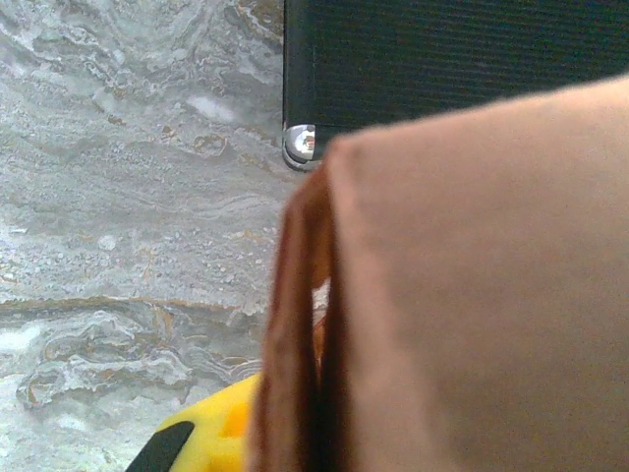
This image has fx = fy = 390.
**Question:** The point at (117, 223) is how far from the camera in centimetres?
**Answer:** 25.4

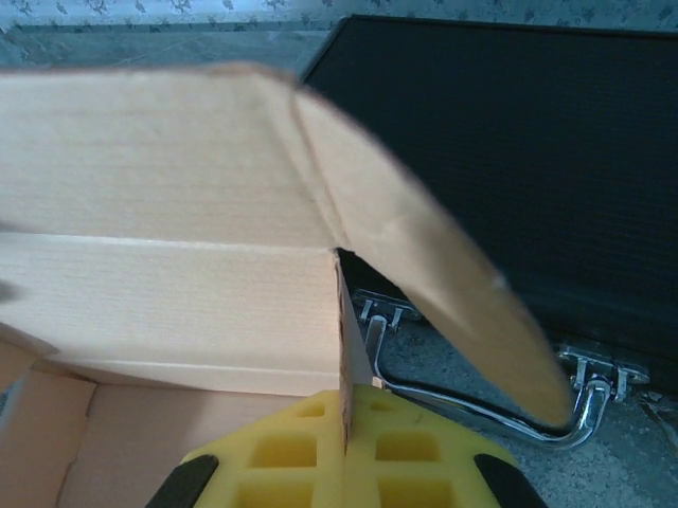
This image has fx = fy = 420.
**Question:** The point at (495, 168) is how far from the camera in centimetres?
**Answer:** 19.6

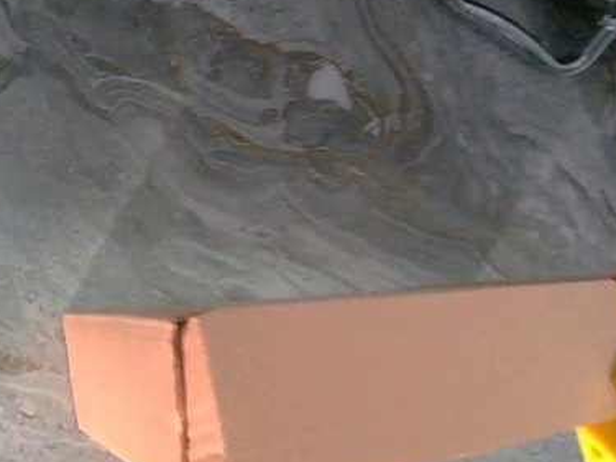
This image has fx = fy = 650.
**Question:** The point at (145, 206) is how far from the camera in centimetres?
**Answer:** 23.2

